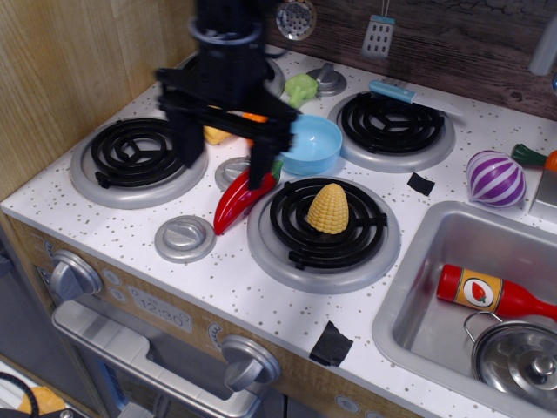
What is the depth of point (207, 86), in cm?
33.4
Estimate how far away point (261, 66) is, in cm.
35.2
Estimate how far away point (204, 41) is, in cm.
30.3
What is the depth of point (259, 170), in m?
0.359
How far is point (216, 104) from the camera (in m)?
0.337
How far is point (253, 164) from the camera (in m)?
0.357
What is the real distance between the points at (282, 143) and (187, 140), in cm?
7.3
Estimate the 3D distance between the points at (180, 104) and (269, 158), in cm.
7.1
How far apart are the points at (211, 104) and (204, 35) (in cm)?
4.7
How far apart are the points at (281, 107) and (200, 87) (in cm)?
5.3
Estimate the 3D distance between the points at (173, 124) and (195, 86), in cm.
3.2
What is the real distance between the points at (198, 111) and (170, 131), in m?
0.027
